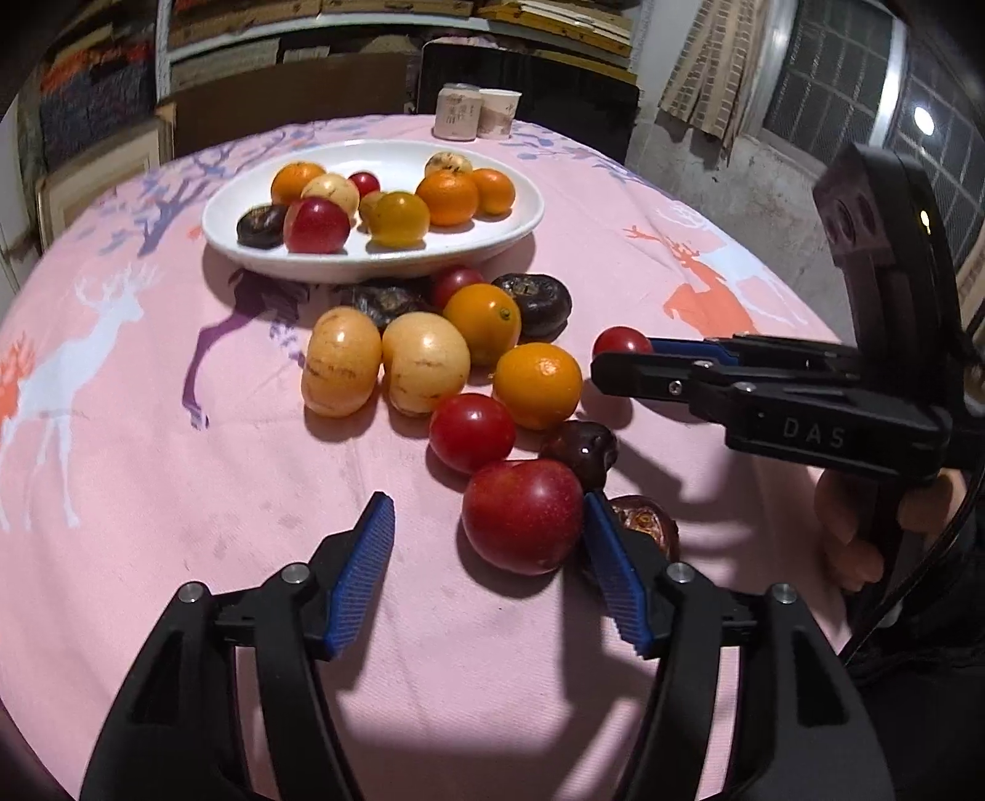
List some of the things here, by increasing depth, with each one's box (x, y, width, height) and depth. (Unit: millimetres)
pale yellow fruit: [301, 307, 81, 111]; 126 mm
pale yellow fruit: [382, 312, 89, 104]; 134 mm
small orange citrus fruit: [493, 343, 90, 88]; 143 mm
small orange citrus fruit: [443, 283, 78, 84]; 156 mm
dark brown dried fruit: [338, 280, 95, 53]; 169 mm
dark brown dried fruit: [492, 274, 81, 65]; 191 mm
dark brown dried fruit: [236, 205, 52, 45]; 191 mm
pale yellow fruit: [301, 173, 59, 51]; 206 mm
small orange citrus fruit: [271, 162, 55, 43]; 211 mm
small orange citrus fruit: [416, 169, 64, 57]; 227 mm
small orange citrus fruit: [470, 168, 46, 48]; 253 mm
pale yellow fruit: [425, 151, 48, 25]; 259 mm
white oval plate: [202, 140, 342, 143]; 312 mm
paper cup: [478, 89, 43, 50]; 447 mm

